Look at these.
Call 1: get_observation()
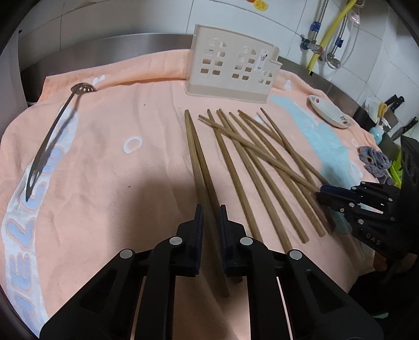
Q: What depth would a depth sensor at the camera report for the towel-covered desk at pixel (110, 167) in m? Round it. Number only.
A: 0.15
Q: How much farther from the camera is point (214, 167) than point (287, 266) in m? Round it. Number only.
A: 0.12
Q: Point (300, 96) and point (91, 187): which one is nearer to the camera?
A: point (91, 187)
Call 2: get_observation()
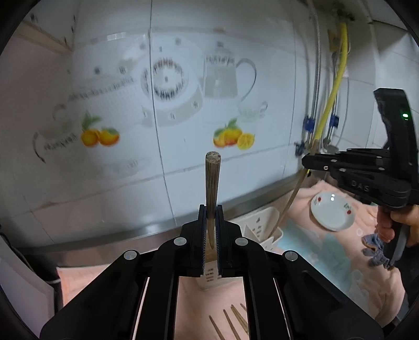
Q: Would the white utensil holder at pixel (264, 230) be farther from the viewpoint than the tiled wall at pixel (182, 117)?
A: Yep
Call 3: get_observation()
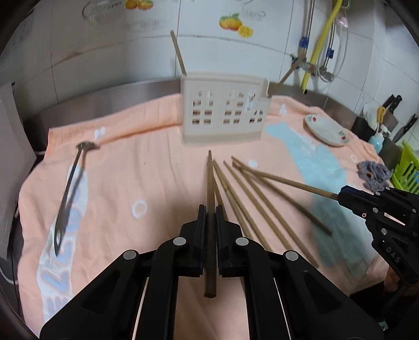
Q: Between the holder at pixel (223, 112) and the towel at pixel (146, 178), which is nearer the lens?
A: towel
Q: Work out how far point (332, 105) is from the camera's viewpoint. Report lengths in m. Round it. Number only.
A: 0.52
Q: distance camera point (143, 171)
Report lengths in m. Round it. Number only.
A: 0.26
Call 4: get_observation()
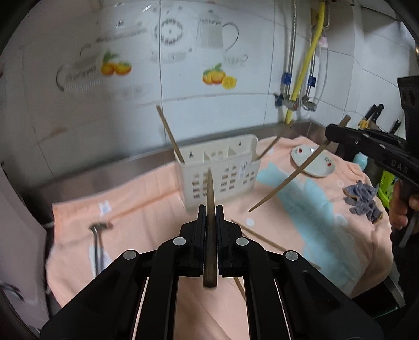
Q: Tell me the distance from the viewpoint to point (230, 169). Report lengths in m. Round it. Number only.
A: 0.32
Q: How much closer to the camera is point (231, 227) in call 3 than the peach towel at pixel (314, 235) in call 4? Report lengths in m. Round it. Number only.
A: 0.21
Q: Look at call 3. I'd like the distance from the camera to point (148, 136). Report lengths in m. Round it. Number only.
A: 0.34
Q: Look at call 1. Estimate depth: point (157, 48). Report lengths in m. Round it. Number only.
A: 0.27
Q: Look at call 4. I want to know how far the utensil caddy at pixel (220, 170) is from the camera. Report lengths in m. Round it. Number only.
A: 0.31
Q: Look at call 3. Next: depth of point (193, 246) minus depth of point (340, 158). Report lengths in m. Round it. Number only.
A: -0.28
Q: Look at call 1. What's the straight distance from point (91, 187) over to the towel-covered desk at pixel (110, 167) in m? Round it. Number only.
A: 0.03
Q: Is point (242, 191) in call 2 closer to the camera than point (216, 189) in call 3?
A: Nope
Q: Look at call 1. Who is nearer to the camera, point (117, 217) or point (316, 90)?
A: point (117, 217)
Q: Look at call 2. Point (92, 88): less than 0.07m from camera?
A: Nope
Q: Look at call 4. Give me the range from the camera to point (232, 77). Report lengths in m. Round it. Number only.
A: 0.37
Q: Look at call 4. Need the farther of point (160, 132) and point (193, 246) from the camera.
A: point (160, 132)
